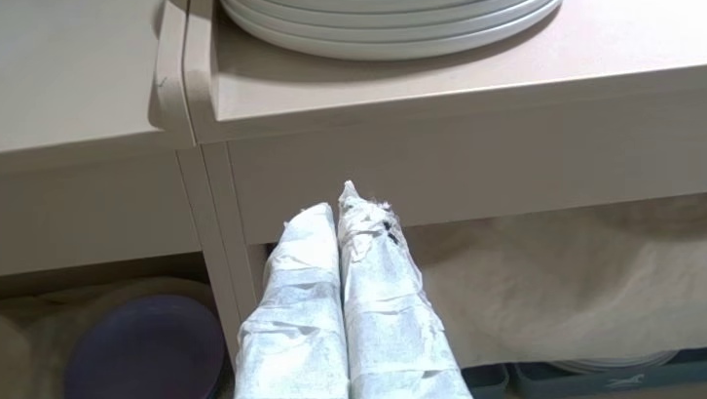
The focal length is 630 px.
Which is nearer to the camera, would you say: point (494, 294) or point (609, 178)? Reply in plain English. Point (609, 178) is nearer the lens.
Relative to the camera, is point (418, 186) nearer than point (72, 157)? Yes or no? No.
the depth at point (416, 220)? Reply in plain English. Roughly 41.3cm from the viewpoint.
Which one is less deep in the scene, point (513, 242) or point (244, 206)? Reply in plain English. Should be point (244, 206).
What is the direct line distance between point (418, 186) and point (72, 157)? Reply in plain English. I'd say 20.4cm.
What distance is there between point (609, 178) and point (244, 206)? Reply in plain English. 23.0cm
